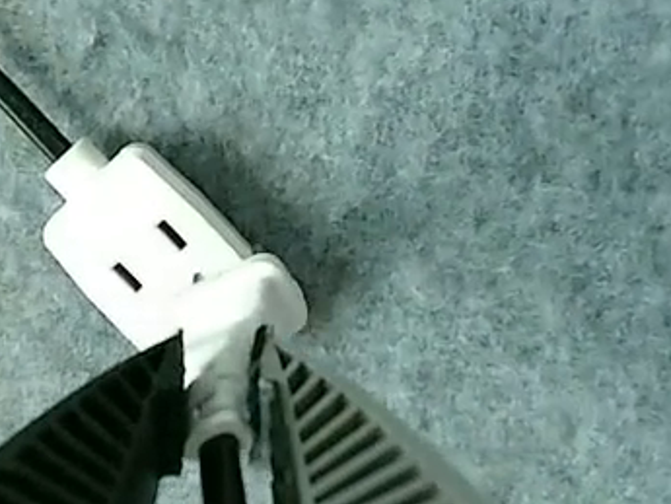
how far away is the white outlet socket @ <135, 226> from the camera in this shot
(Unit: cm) 16.4 cm
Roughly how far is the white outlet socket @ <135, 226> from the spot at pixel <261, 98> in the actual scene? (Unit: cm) 3.7 cm
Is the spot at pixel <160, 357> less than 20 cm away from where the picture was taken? yes
